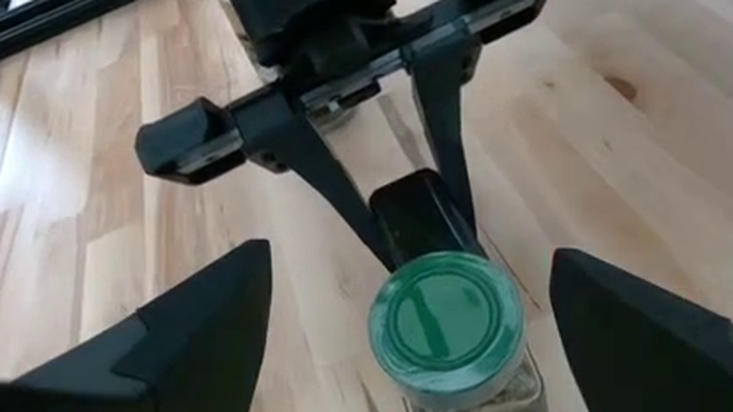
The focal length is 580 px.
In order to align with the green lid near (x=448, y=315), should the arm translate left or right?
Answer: right
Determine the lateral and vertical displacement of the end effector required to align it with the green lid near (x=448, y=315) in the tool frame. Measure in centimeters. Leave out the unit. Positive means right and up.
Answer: (1.4, -4.1)
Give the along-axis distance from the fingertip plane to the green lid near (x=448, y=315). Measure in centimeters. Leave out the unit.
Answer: 4.5
